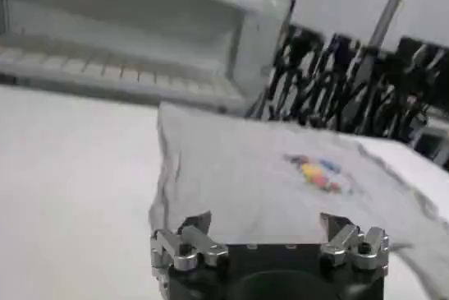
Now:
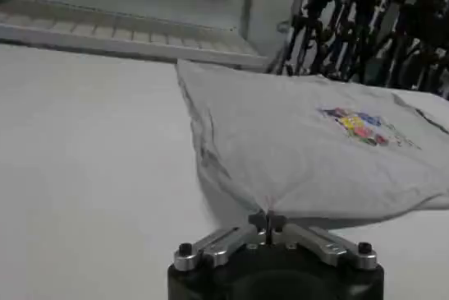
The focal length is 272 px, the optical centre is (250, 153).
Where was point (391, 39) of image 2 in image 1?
[366, 86]
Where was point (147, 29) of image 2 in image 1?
[136, 67]
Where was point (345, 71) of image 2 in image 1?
[323, 114]
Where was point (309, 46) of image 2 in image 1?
[290, 90]
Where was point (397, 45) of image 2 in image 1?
[371, 92]
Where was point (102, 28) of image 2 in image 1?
[93, 65]
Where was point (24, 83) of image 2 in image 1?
[7, 126]
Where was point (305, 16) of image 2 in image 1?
[287, 63]
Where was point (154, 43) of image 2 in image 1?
[142, 82]
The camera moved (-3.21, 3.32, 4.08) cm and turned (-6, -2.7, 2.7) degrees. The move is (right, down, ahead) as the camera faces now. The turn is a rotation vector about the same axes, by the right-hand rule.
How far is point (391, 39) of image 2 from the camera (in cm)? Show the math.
Match in image 1: (366, 86)
Lens distortion: small
Without the rotation = (366, 86) rotated by (6, 2.7, -2.7) degrees = (382, 47)
Parallax in x = 382 − 391 = -9 px, too small to triangulate
Estimated depth ≈ 140.7 cm
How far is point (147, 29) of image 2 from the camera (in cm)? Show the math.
Match in image 1: (136, 67)
Lens distortion: small
Without the rotation = (136, 67) rotated by (6, 2.7, -2.7) degrees = (142, 42)
Parallax in y = 42 − 29 = 13 px
Pixels from centre = 42 − 153 = -111 px
Depth = (focal length × move down − pixels from centre × move ahead) / parallax = (272 × 3.32 − (-111) × 4.08) / 13 = (903.04 − (-452.88)) / 13 = 1355.92 / 13 = 104.3 cm
